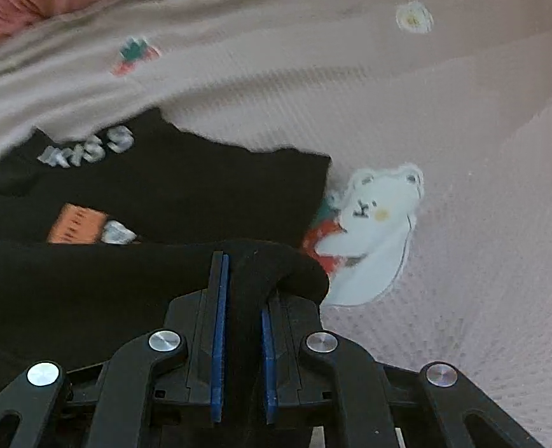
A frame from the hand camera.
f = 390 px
* **the black garment at column 150, row 189 z-depth:** 24.2 centimetres.
* **sensor-to-pixel column 101, row 197 distance:** 24.7 centimetres.
* **sensor-to-pixel column 317, row 40 distance:** 30.1 centimetres.
